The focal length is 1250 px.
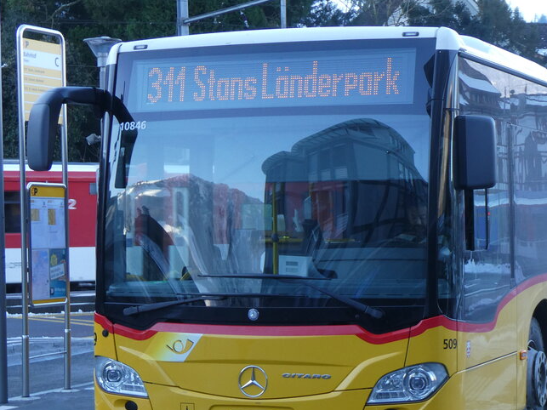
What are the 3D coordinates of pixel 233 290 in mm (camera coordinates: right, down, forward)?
(-245, 525, 7650)

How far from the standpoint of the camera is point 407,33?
774 centimetres

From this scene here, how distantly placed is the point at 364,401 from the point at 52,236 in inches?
189

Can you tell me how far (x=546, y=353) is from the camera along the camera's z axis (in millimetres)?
9711

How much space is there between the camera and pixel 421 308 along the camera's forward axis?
739 centimetres

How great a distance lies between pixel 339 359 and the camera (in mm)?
7445

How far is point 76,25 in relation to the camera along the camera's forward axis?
43.3 metres

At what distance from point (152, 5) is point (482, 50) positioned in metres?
33.8

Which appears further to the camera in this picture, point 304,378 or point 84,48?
point 84,48

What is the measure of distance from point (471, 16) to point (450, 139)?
48.4 m

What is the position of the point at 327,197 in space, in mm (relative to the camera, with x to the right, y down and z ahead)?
(325, -44, 7539)

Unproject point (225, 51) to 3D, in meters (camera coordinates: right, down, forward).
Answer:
(-0.31, -0.99, 8.07)

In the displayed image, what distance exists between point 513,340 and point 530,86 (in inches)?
79.2

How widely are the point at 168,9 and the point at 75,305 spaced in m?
18.7

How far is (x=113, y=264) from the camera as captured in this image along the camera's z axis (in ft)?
26.4

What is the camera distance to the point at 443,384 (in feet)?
24.4

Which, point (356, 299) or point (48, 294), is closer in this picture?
point (356, 299)

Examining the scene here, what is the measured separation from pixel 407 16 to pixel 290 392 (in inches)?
1748

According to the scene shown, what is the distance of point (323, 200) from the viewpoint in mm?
7539

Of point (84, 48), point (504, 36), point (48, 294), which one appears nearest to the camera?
point (48, 294)

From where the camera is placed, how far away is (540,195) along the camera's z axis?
9430 mm

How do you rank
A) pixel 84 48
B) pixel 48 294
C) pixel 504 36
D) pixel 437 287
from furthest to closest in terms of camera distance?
pixel 504 36
pixel 84 48
pixel 48 294
pixel 437 287

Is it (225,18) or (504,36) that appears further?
(504,36)
